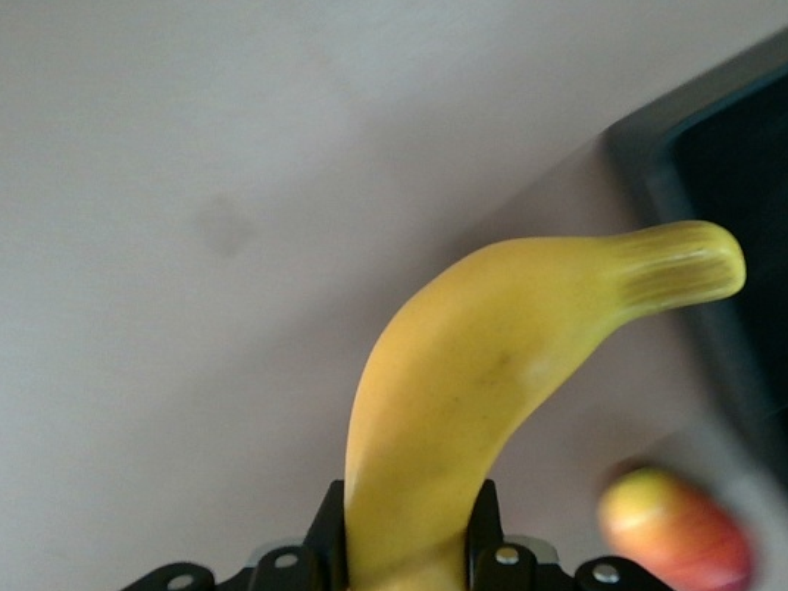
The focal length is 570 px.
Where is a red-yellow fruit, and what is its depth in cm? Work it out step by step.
Position in the image: (657, 519)
Opposite edges: (608, 489), (752, 580)
Apparent size = √((752 − 608)² + (580 − 489)²) = 170 px
Actual size ≈ 10.2 cm
Distance = focal length × actual size / apparent size = 570 × 10.2 / 170 = 34.2 cm
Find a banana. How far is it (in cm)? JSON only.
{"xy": [497, 331], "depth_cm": 12.0}
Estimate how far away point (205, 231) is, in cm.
30.6
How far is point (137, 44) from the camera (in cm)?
27.5
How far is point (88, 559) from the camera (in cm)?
36.7
